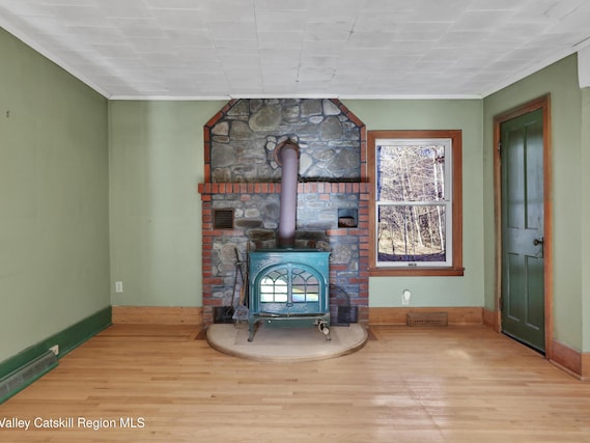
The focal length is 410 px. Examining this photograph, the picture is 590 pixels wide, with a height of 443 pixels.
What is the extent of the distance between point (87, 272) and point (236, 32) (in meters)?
2.61

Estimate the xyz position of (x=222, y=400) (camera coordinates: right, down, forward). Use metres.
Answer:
(-0.48, 1.18, 2.68)

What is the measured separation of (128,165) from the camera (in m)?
4.37

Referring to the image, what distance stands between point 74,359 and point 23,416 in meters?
0.95

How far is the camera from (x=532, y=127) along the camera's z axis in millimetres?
3605

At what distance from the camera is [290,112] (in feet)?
14.4

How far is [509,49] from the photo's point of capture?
125 inches

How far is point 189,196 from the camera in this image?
440 centimetres

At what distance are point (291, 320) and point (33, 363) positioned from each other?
2028 millimetres

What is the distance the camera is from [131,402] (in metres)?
2.64

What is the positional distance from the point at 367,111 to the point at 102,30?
2.69m

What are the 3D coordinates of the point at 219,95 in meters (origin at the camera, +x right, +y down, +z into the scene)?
(-0.81, -1.33, 4.32)

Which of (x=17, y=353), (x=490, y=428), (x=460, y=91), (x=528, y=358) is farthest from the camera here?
(x=460, y=91)

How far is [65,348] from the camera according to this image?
344 cm

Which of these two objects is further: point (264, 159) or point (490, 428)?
point (264, 159)

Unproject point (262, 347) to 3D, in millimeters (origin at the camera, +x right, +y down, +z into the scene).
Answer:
(-284, 1100, 3583)

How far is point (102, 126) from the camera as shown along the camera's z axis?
4.20 metres

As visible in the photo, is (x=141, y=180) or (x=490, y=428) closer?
(x=490, y=428)

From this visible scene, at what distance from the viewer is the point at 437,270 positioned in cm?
447

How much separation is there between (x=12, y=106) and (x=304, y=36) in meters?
2.08

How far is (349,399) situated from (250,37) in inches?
101

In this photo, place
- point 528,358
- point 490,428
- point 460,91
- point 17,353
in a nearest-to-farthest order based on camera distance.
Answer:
1. point 490,428
2. point 17,353
3. point 528,358
4. point 460,91

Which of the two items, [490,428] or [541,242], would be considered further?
[541,242]
